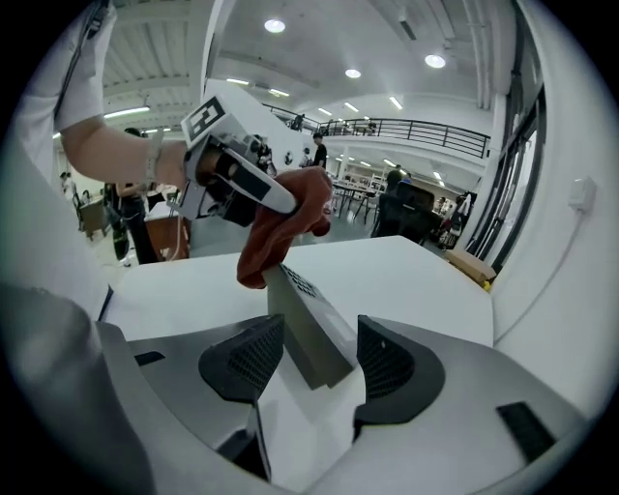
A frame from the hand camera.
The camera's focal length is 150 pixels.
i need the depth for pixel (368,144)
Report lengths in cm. 489.1 centimetres
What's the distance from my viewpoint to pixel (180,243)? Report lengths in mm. 1296 millimetres
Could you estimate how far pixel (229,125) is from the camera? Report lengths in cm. 12.5 centimetres
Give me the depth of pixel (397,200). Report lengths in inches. 42.3 inches
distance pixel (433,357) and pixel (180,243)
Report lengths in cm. 201.7 centimetres
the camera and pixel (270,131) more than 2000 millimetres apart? yep
